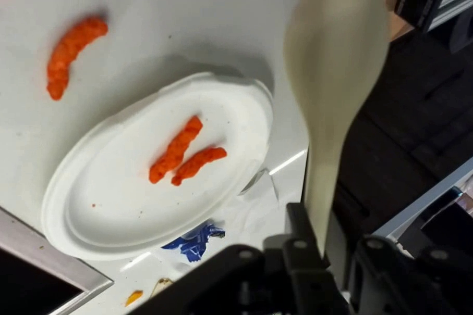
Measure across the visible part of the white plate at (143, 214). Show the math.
Physical span ~ 14.0 cm
Edges: (44, 232), (271, 105)
Apparent span = sqrt((271 - 44)**2 + (232 - 105)**2) = 260 px
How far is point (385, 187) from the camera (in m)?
1.42
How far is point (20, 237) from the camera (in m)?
0.20
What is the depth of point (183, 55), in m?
0.18
